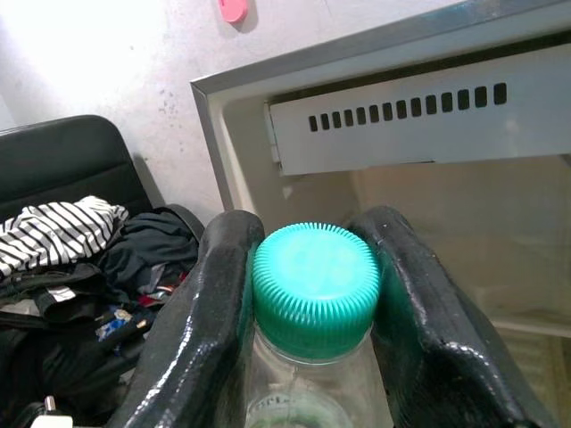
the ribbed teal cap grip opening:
27 mm
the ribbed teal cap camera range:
77 mm
